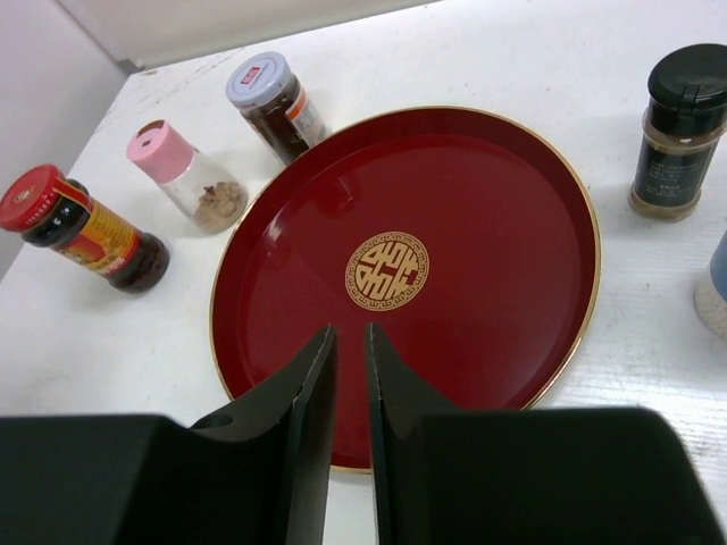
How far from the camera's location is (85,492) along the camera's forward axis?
3.0cm

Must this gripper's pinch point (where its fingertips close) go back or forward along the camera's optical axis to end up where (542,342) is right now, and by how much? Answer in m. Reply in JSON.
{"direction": "forward", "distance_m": 0.131}

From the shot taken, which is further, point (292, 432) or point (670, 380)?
point (670, 380)

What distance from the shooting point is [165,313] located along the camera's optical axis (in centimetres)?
43.3

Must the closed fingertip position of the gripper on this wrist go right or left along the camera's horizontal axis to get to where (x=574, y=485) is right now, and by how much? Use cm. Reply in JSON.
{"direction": "right", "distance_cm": 1.9}

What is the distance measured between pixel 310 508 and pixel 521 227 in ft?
0.934

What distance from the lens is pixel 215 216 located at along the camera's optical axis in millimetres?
444

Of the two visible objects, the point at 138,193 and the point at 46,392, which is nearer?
the point at 46,392

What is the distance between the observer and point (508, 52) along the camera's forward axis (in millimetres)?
421

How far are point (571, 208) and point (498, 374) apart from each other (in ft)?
0.420

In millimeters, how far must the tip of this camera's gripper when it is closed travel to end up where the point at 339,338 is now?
195

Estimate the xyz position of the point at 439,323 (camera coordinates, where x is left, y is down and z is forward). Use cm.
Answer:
(-5.2, 3.3, 31.6)

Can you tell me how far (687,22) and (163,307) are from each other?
0.525 m

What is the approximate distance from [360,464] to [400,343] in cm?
8.7

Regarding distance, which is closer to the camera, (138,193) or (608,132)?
(608,132)

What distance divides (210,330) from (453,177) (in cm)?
23.6

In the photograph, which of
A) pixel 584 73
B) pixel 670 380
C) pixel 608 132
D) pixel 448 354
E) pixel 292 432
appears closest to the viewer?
pixel 292 432

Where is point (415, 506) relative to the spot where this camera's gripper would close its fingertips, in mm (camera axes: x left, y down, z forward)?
(-10, 2, -108)

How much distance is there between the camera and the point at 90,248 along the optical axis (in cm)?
39.6

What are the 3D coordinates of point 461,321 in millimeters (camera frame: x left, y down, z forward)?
(-67, 31, 310)

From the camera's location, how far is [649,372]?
257 mm

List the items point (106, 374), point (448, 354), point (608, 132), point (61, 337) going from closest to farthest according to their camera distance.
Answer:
point (448, 354) → point (608, 132) → point (106, 374) → point (61, 337)

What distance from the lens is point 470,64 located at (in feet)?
1.422

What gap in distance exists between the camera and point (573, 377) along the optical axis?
0.888 ft

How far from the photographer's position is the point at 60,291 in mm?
520

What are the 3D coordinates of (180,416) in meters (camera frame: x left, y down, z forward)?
(0.154, 0.116, 0.369)

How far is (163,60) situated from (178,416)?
643 mm
